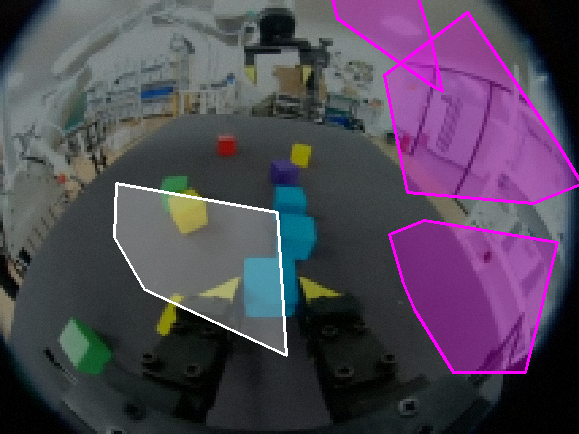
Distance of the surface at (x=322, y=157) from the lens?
368 mm
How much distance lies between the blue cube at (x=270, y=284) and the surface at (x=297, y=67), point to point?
4110 mm
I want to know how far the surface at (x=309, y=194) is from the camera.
262 mm
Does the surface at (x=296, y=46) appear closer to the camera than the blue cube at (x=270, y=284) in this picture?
no
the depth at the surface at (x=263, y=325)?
123 mm
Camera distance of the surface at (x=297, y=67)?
3014 mm
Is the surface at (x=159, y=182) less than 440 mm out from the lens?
yes
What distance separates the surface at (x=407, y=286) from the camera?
157 mm
